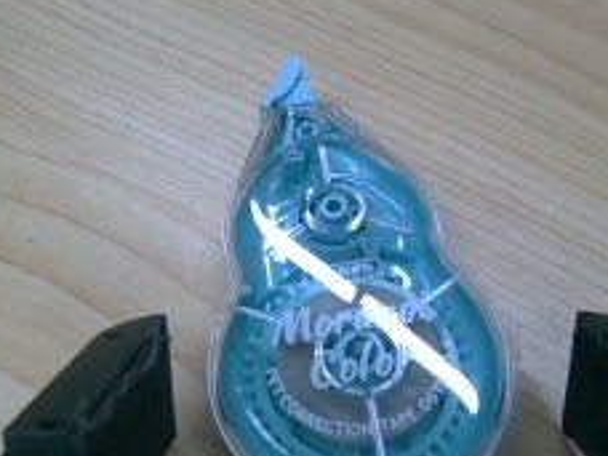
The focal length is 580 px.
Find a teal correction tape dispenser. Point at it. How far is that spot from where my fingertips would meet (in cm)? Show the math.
Where the fingertips would meet: at (364, 340), depth ≈ 11.2 cm
Teal correction tape dispenser: at (361, 369), depth ≈ 9.4 cm
Ahead = object depth - fingertip depth = 9.4 - 11.2 = -1.8 cm
Right of the fingertips ≈ -0.2 cm
Down from the fingertips ≈ 0.4 cm
Distance = √(ahead² + right² + down²) = √((-1.8)² + (-0.2)² + 0.4²) = 1.9 cm
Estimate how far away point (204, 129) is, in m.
0.133
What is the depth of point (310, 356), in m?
0.095
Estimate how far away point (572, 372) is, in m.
0.088
